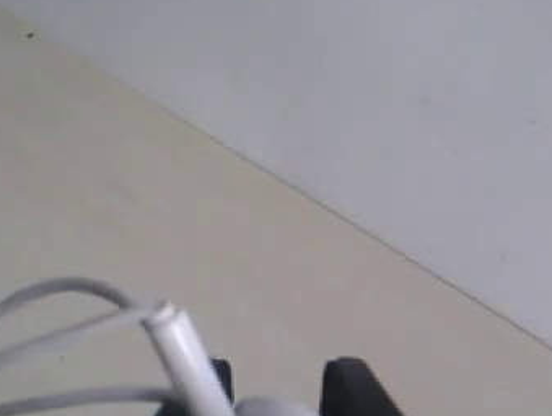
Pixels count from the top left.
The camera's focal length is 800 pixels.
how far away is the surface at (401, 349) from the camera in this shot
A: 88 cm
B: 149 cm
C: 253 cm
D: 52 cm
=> D: 52 cm
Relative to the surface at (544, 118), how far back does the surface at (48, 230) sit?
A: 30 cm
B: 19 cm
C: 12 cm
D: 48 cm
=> C: 12 cm
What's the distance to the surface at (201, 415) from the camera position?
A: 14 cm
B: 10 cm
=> B: 10 cm
